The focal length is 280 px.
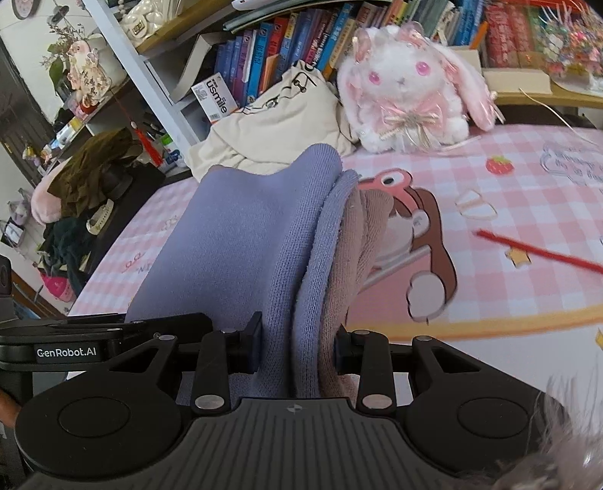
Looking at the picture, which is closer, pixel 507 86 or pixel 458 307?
pixel 458 307

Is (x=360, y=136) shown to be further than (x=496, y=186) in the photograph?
Yes

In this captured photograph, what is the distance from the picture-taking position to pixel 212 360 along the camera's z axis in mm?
73

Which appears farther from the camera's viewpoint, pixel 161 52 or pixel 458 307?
pixel 161 52

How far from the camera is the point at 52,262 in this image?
25.41 inches

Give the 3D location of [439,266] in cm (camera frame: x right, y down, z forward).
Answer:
(12.1, 1.8, 22.8)

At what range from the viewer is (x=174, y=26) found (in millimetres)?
363

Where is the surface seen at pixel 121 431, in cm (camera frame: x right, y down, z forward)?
(-3.6, 3.7, 3.9)

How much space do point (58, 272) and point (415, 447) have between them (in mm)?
1031

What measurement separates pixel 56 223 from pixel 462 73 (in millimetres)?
984

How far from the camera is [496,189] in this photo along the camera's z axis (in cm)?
25.5

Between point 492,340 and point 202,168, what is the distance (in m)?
0.544

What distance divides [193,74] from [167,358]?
57.8cm

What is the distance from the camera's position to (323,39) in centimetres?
39.4

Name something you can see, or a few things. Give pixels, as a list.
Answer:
- thin red cord (542, 251)

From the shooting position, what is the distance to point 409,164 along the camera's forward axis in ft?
1.119

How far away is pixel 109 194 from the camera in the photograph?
61.4 centimetres

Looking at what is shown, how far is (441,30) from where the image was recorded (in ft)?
1.053
